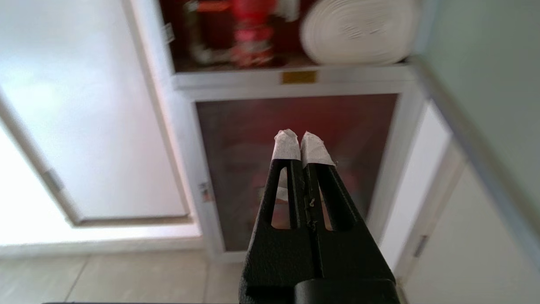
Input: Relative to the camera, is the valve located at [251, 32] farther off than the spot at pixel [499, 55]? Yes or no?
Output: Yes
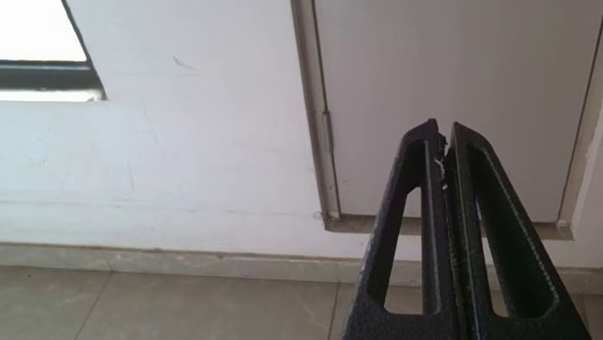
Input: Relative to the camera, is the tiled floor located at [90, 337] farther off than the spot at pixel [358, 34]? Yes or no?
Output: Yes
